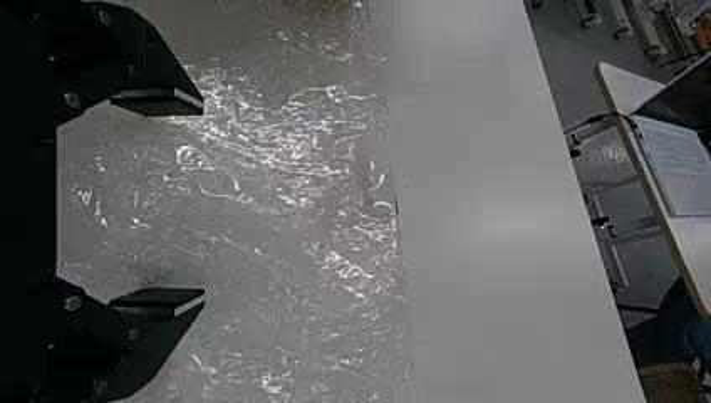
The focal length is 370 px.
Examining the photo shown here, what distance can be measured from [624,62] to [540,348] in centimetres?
357.5

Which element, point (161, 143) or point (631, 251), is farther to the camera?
point (631, 251)

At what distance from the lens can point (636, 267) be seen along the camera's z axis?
79.73 inches

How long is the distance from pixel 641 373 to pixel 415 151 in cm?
116.5

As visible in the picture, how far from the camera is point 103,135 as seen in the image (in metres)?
0.17

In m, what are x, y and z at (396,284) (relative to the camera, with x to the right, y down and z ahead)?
(0.022, 0.052, 0.226)

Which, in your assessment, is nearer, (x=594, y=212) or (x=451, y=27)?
(x=451, y=27)

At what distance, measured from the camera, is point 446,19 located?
37.2 centimetres

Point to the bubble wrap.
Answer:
(277, 168)

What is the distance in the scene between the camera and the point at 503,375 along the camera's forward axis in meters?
0.25

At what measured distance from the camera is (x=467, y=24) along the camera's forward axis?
38.7 centimetres

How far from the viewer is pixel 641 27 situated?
336.2 centimetres

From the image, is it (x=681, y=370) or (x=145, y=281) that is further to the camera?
(x=681, y=370)

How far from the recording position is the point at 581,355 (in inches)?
11.81

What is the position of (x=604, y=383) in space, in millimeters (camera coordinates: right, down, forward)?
(205, 154, 303)

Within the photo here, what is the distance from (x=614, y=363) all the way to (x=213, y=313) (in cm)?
34.1

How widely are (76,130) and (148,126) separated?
0.098 feet

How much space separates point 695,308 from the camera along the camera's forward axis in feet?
3.83
